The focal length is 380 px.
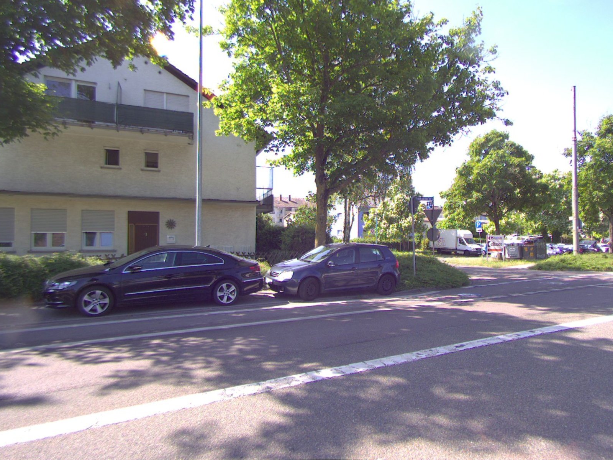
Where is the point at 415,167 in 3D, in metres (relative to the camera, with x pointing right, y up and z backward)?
(6.79, 3.70, -23.01)

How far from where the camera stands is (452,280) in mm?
13190

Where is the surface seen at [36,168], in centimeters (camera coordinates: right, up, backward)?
(-1126, 249, -1660)

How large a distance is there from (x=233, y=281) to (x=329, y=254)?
107 inches

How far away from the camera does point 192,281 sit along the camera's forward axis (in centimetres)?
894

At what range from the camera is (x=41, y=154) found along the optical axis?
16.6 meters

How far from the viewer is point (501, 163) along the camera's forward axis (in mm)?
27154

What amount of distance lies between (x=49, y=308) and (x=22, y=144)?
11.0m

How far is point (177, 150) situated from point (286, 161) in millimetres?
5586

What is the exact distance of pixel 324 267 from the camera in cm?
1040

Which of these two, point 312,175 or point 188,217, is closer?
point 312,175

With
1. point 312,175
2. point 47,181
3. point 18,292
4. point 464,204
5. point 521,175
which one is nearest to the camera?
point 18,292

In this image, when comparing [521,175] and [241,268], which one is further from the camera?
[521,175]

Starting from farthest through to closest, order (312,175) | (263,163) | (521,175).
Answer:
(521,175)
(263,163)
(312,175)

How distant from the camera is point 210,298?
32.2 feet

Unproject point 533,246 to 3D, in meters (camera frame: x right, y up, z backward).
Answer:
(19.08, -1.30, -30.54)

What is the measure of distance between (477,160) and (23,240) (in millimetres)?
28575

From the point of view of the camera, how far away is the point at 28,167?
16532 mm

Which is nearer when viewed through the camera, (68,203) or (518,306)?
(518,306)

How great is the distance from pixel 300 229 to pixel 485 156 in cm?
1655

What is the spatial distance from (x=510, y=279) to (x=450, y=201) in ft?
46.7

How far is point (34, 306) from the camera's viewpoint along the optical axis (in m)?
8.84

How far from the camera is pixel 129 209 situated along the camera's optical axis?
17684mm
